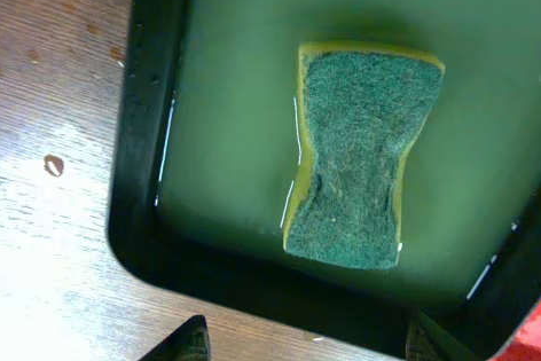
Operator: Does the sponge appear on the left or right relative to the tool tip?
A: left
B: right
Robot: B
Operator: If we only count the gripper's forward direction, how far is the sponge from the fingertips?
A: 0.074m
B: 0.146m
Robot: A
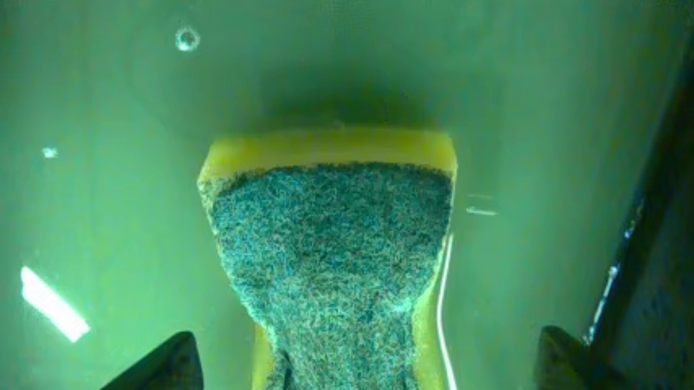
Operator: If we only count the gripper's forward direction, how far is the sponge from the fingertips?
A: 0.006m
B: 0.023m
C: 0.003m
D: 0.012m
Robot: B
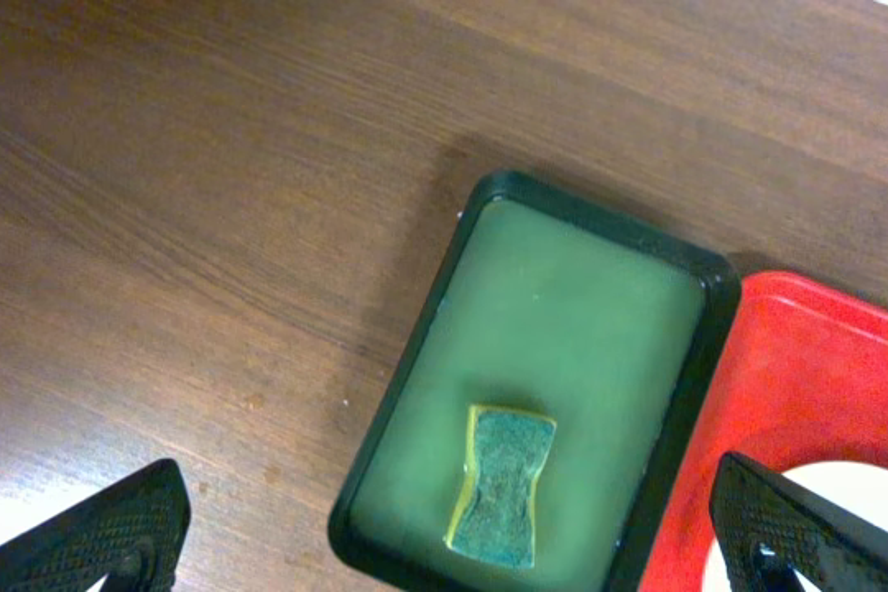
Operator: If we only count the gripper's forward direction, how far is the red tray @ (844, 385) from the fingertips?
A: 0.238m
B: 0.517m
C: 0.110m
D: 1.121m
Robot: A
